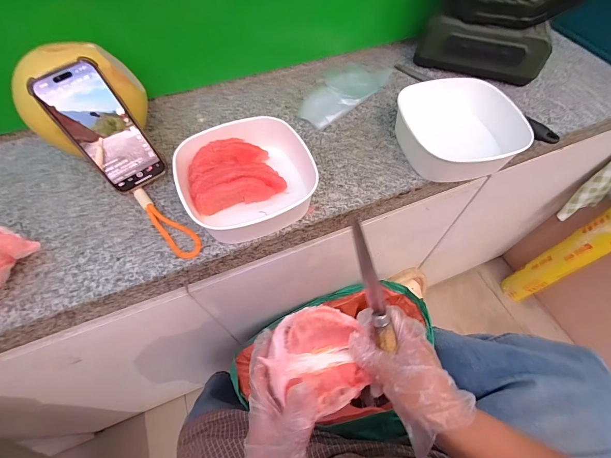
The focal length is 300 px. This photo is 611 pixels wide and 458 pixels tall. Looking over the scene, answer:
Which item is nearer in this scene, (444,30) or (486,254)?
(444,30)

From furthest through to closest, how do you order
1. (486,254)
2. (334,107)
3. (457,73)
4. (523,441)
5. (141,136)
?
(486,254) → (457,73) → (334,107) → (141,136) → (523,441)

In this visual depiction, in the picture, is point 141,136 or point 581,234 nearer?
point 141,136

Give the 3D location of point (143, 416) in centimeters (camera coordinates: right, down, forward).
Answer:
(-49.6, 57.4, 91.1)

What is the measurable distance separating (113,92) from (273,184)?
0.697 ft

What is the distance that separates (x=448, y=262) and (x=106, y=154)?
1.363 m

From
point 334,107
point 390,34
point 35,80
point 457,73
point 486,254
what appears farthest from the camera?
point 486,254

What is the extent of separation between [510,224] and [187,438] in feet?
3.867

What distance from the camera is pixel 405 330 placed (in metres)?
0.314

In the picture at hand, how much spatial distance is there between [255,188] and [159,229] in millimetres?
133

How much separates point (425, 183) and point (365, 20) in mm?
426

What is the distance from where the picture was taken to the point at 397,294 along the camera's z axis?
0.690 m

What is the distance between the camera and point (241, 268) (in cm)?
43.1

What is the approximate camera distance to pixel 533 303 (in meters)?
1.146

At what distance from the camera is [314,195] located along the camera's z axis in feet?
1.346

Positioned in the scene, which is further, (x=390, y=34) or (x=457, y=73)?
(x=390, y=34)

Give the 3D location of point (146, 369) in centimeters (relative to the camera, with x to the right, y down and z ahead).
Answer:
(-34.5, 30.5, 64.8)

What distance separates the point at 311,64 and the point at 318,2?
7.30 inches

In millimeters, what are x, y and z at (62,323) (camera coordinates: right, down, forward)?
(-280, 109, 344)

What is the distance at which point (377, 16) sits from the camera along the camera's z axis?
0.610m

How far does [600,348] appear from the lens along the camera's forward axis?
3.411ft

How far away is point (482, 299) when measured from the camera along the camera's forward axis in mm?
1161

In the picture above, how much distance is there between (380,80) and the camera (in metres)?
0.534
